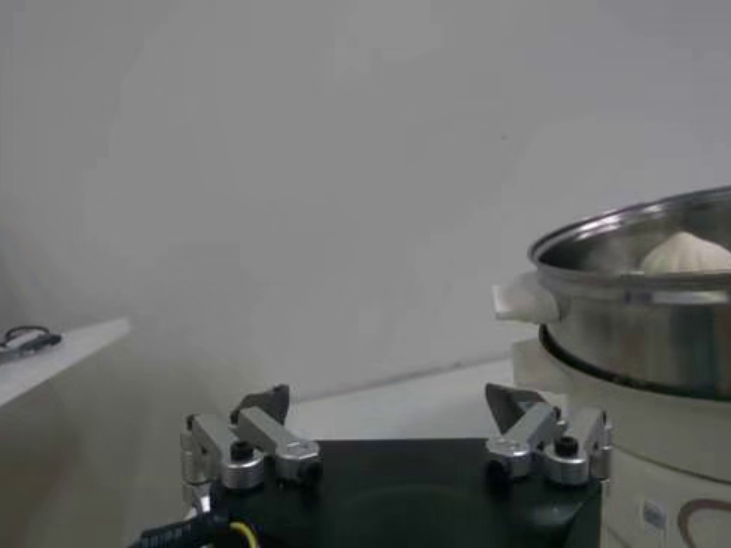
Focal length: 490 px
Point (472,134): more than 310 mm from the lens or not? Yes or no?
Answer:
Yes
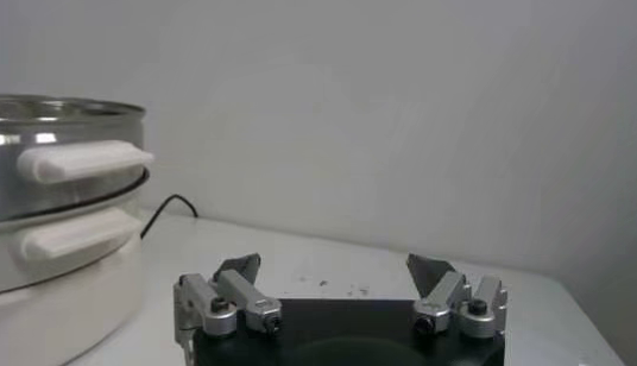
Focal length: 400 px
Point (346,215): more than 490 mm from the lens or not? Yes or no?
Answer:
Yes
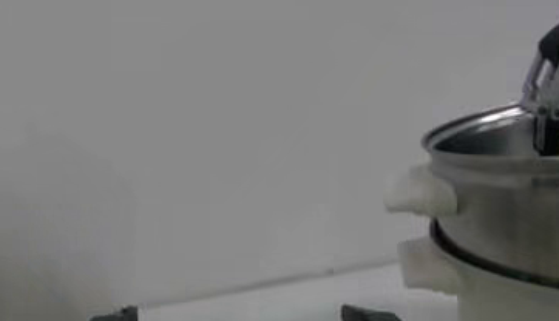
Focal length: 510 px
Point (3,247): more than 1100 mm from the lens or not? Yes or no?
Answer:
No
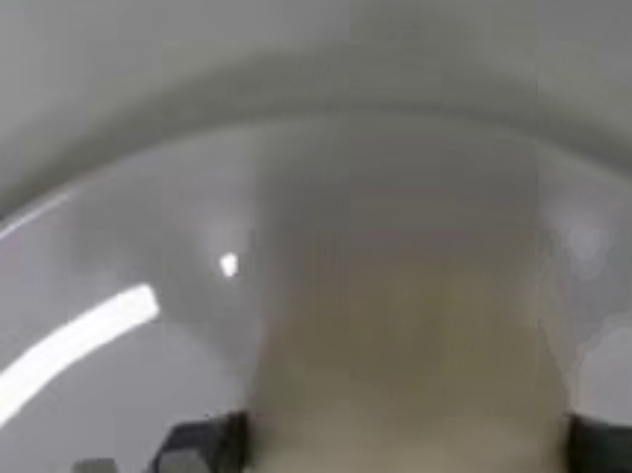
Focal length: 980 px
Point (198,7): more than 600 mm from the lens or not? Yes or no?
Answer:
No
